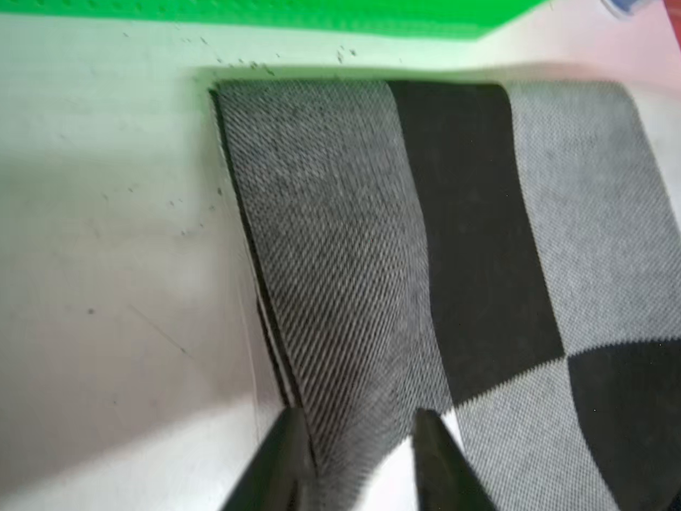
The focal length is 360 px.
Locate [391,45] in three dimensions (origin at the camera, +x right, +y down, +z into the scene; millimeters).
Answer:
(29, -113, 197)

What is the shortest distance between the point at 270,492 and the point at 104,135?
0.436 feet

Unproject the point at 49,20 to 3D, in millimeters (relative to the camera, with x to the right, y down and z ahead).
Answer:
(-111, -84, 137)

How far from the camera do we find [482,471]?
162 millimetres

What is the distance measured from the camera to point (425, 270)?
15.9 cm

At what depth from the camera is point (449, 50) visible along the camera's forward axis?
213 millimetres

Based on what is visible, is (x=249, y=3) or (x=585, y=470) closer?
(x=249, y=3)

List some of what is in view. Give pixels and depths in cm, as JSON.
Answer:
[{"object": "scarf", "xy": [464, 243], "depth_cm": 17.1}]

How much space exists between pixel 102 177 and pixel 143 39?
0.192 feet

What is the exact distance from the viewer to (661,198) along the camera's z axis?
0.208 meters

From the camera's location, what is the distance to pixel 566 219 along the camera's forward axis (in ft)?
0.641

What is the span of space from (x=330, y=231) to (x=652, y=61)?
380 mm

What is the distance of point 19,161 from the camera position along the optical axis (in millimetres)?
129

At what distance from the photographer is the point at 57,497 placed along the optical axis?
0.407ft

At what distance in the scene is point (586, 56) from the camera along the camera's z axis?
27.3 centimetres

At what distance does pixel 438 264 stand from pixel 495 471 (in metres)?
0.089

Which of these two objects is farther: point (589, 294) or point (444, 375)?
point (589, 294)

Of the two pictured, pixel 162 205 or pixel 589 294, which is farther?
pixel 589 294
